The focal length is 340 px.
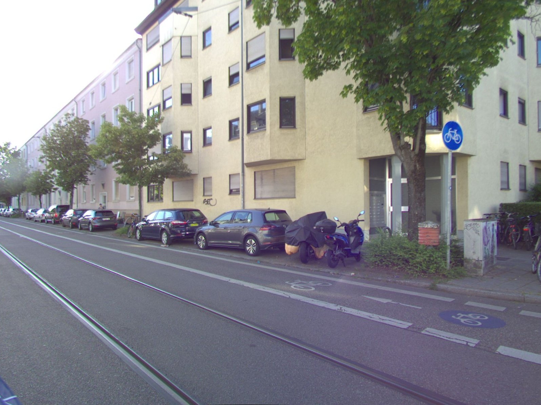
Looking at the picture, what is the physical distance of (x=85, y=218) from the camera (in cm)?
2258

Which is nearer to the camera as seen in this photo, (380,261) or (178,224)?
(380,261)

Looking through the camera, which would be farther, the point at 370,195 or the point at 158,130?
the point at 158,130

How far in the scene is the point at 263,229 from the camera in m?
10.2

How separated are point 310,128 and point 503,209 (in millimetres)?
7334

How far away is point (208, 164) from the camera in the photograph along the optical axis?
18475 millimetres

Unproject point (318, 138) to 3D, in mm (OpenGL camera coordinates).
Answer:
(1839, 2397, -13110)

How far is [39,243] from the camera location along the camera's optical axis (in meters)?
14.5

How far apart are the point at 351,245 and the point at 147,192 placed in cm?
1916

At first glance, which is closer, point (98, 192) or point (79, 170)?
point (79, 170)

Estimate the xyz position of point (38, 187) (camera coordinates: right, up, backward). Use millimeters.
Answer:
(-26954, 1717, -37647)

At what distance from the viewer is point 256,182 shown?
51.6 ft

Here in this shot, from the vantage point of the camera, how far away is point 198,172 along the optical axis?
19.1 meters

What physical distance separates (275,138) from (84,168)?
22.0 meters

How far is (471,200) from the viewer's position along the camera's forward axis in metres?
11.5

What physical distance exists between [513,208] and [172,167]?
1456 cm

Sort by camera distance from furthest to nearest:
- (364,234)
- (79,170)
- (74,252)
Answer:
(79,170)
(74,252)
(364,234)

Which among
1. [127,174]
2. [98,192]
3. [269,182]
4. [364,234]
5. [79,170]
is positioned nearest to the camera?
[364,234]

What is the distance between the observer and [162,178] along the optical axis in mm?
18897

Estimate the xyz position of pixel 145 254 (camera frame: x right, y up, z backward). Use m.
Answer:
(-4.09, -1.67, -10.80)

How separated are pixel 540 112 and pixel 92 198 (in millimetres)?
35604

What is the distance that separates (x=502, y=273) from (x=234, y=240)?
274 inches

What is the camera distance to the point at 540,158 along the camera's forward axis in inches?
591
